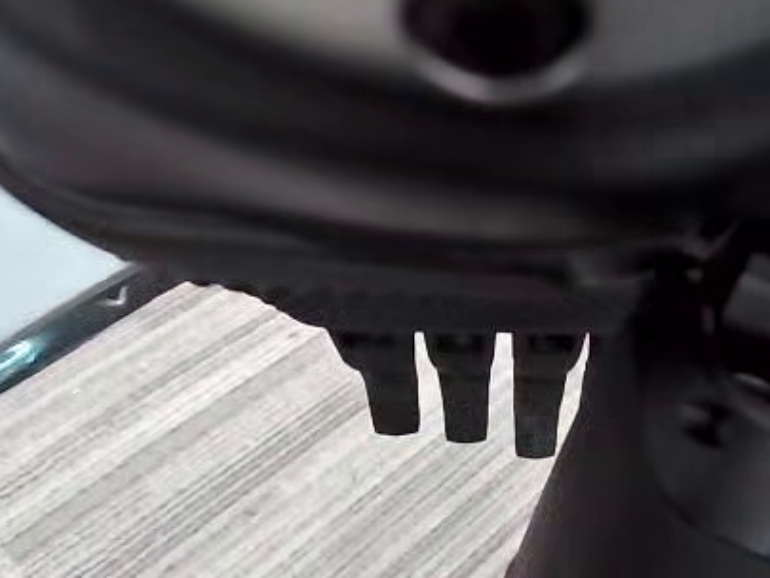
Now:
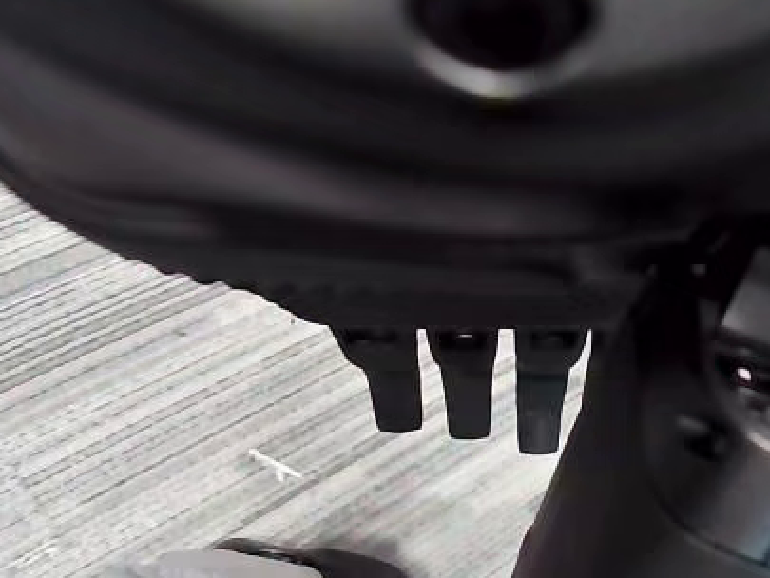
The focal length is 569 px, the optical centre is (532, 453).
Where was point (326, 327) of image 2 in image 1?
moved
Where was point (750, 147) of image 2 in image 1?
on the gripper
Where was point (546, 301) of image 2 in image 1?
on the gripper
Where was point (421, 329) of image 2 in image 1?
on the gripper
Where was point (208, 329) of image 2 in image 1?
moved
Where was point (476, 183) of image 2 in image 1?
on the gripper
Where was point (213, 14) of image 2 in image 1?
on the gripper
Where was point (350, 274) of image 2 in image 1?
on the gripper
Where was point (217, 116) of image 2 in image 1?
on the gripper
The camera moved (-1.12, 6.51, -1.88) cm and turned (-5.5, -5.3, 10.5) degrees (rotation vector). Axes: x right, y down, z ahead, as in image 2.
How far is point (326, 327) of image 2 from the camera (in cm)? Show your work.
Same point in image 1: it moved, so can't triangulate
Depth by eye: about 5.6 cm
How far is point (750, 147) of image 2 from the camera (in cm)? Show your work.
Same point in image 1: it moves with the camera, so can't triangulate
Depth by eye: about 4.6 cm
